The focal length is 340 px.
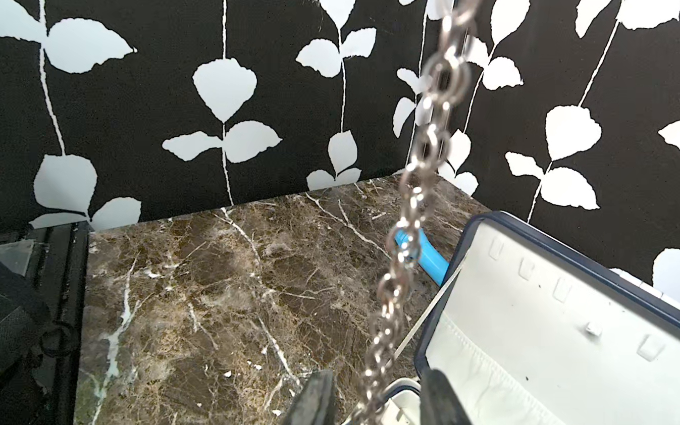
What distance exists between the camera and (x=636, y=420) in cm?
21.0

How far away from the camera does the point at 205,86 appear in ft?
1.868

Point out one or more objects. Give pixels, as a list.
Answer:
- chain [437,86]

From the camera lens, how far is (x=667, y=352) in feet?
0.632

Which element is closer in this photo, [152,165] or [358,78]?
[152,165]

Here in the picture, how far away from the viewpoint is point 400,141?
0.818m

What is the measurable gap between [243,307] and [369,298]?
0.170 metres

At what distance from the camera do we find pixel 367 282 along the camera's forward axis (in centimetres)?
51.5

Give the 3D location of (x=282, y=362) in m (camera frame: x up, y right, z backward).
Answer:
(-0.157, -0.062, -0.405)

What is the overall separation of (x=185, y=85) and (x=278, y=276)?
32.0 centimetres

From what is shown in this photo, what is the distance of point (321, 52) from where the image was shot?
0.625 meters

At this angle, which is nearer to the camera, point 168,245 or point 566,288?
point 566,288

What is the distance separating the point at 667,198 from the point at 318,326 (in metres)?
0.537

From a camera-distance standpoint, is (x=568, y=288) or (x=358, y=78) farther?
(x=358, y=78)

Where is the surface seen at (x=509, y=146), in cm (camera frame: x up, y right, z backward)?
(13.0, 35.9, -67.8)

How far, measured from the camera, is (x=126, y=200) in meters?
0.603

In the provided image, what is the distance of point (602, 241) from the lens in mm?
552

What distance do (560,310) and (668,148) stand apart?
1.347 feet
